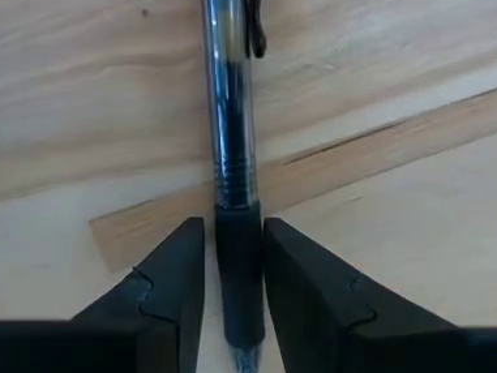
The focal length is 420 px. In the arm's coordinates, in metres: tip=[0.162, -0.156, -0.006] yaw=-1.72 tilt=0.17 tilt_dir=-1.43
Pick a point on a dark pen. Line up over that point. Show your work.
Dark pen: at (227, 124)
Spot straight below the gripper: (238, 239)
Offset right in the picture ≈ -0.005 m
Offset up in the picture ≈ 0.032 m
Picture right, in the arm's axes = (cos(yaw), sin(yaw)) = (cos(-1.72), sin(-1.72)) = (-0.149, -0.989)
Picture up, in the arm's axes = (-sin(yaw), cos(yaw)) = (0.989, -0.149)
Move = offset right × picture right + offset up × picture up = -0.005 × (-0.149, -0.989) + 0.032 × (0.989, -0.149) = (0.032, 0.000) m
New position = tip + move = (0.162, -0.156) + (0.032, 0.000) = (0.194, -0.156) m
Distance to move = √(0.032² + 0.000²) = 0.032 m
Lined up to begin with (within 0.02 m)? 0.032 ≥ 0.02, so no
